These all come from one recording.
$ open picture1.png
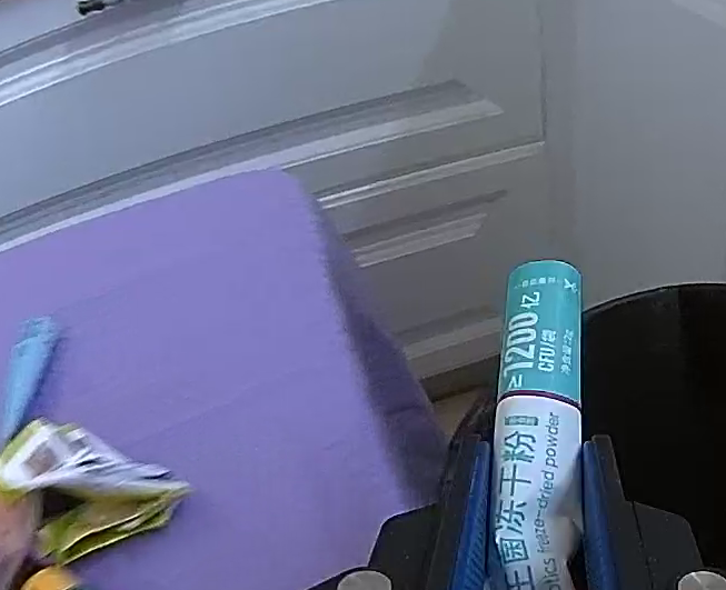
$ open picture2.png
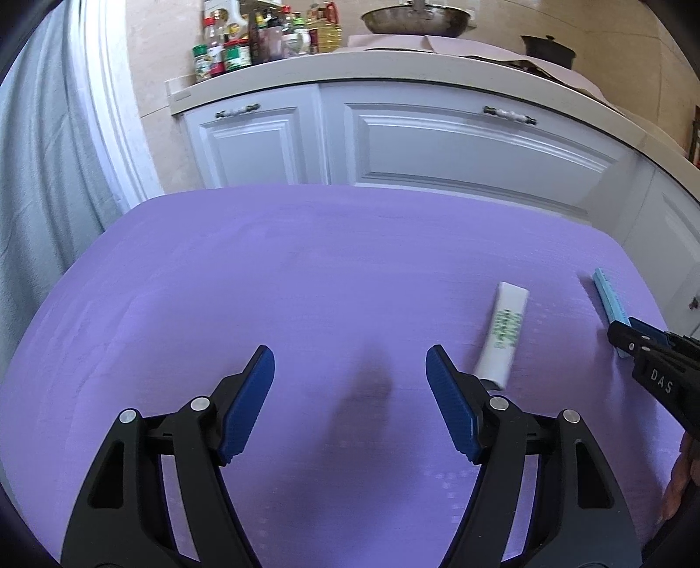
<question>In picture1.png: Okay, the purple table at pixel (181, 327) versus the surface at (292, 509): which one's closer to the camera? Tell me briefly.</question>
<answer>The surface at (292, 509), it seems.</answer>
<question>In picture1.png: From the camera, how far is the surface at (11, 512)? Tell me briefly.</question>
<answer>Around 17.7 cm.</answer>
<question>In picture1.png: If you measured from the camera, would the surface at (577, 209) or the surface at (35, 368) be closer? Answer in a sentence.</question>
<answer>It looks like the surface at (35, 368) is nearer.</answer>
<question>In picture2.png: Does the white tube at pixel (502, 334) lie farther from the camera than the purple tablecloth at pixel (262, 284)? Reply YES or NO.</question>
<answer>NO</answer>
